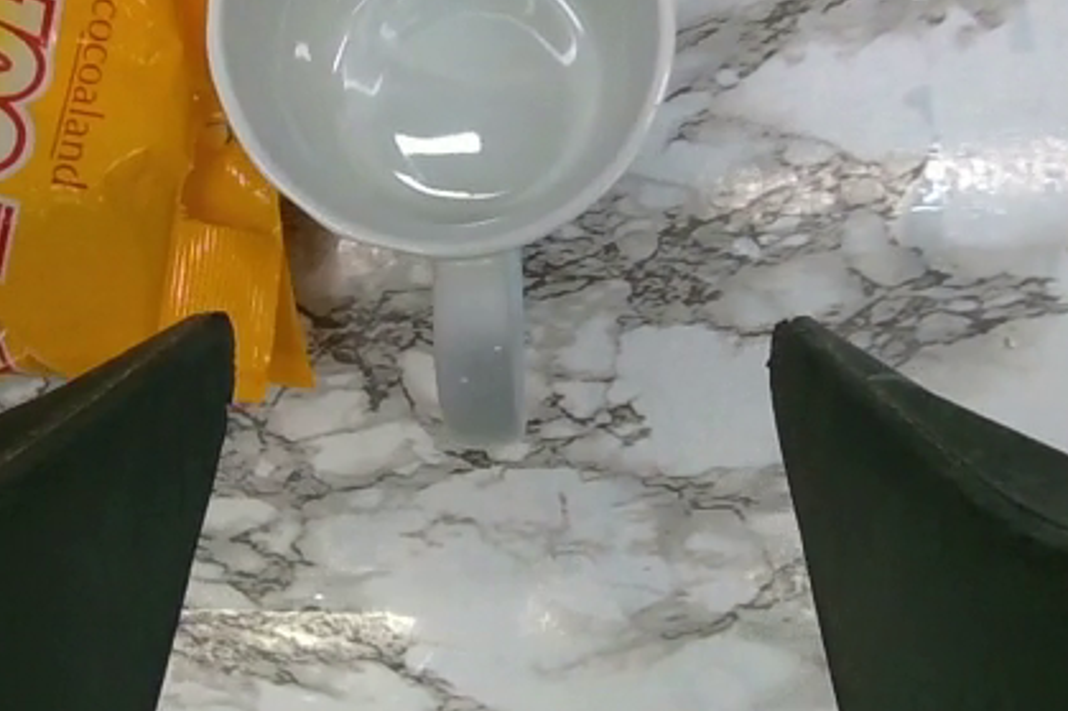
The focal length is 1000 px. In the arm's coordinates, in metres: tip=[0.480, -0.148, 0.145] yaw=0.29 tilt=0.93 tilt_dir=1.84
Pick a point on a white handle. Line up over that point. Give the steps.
White handle: pixel (475, 294)
Going straight down, the gripper lands at: (502, 326)
Offset right in the image ≈ -0.005 m
Offset up in the image ≈ 0.007 m
Image right, in the arm's axes = (cos(yaw), sin(yaw)) = (cos(0.29), sin(0.29)) = (0.958, 0.286)
Image up, in the arm's axes = (-sin(yaw), cos(yaw)) = (-0.286, 0.958)
Move = offset right * image right + offset up * image up = -0.005 * (0.958, 0.286) + 0.007 * (-0.286, 0.958) = (-0.007, 0.005) m
New position = tip + move = (0.480, -0.148) + (-0.007, 0.005) = (0.473, -0.143) m
Distance to move = sqrt((-0.007)^2 + 0.005^2) = 0.009 m
Lined up already (within 0.02 m)? 0.009 < 0.02, so yes
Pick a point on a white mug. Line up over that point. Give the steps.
White mug: pixel (442, 19)
Going straight down, the gripper lands at: (502, 326)
Offset right in the image ≈ -0.018 m
Offset up in the image ≈ 0.080 m
Image right, in the arm's axes = (cos(yaw), sin(yaw)) = (cos(0.29), sin(0.29)) = (0.958, 0.286)
Image up, in the arm's axes = (-sin(yaw), cos(yaw)) = (-0.286, 0.958)
Move = offset right * image right + offset up * image up = -0.018 * (0.958, 0.286) + 0.080 * (-0.286, 0.958) = (-0.040, 0.071) m
New position = tip + move = (0.480, -0.148) + (-0.040, 0.071) = (0.440, -0.077) m
Distance to move = sqrt((-0.040)^2 + 0.071^2) = 0.081 m
Lined up already (within 0.02 m)? 0.081 >= 0.02, so no
